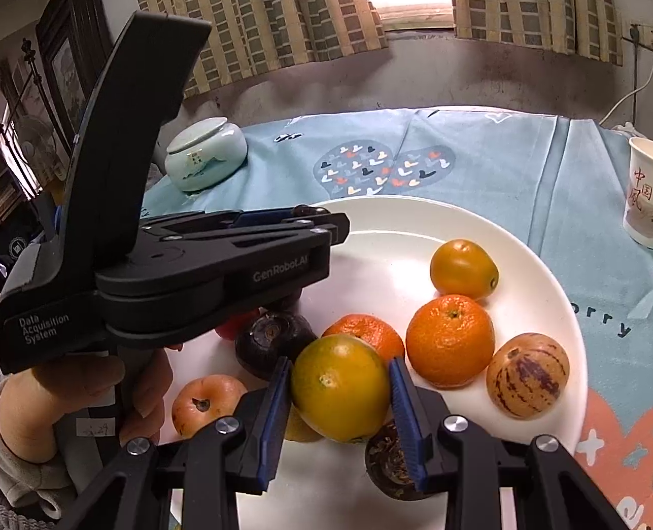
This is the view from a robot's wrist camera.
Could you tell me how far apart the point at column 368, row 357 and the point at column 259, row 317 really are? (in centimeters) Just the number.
9.2
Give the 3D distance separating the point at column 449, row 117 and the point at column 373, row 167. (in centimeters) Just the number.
16.7
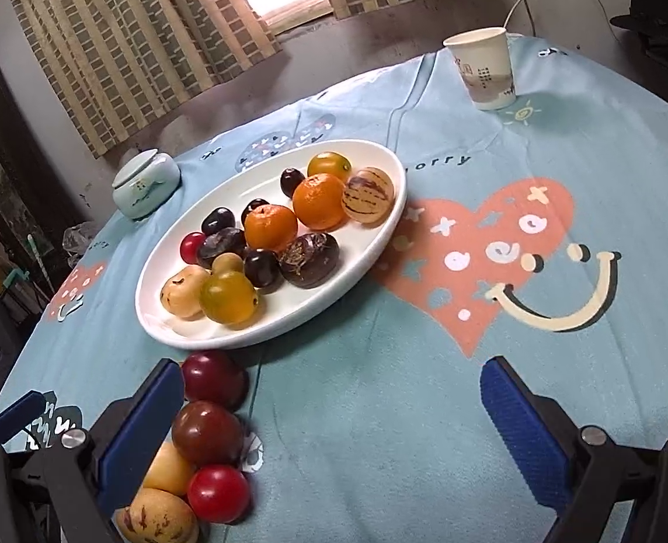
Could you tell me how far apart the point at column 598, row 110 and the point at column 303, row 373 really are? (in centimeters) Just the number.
32.9
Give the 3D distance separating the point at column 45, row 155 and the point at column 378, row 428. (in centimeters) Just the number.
187.6
